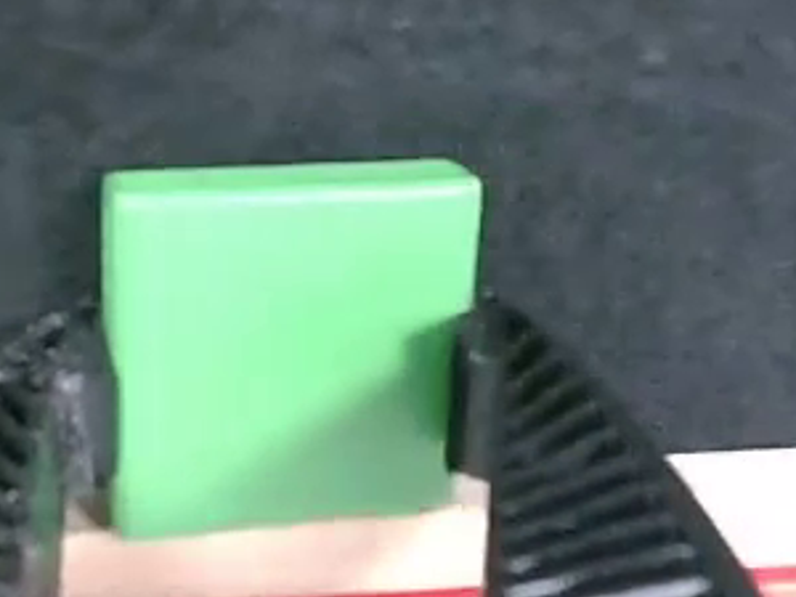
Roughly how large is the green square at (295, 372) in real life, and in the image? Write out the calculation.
True size ≈ 3.7 cm
Opposite edges: (288, 166), (301, 522)
Apparent size = √((301 - 288)² + (522 - 166)²) = 356 px
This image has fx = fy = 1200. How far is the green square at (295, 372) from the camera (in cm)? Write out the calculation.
Depth = focal length × true size / apparent size = 1200 × 3.7 / 356 = 12.5 cm
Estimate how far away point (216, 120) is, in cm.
12.0
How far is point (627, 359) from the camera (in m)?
0.141
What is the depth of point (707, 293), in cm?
14.0
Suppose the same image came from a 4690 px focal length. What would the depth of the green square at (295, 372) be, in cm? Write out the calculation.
Depth = focal length × true size / apparent size = 4690 × 3.7 / 356 = 48.7 cm
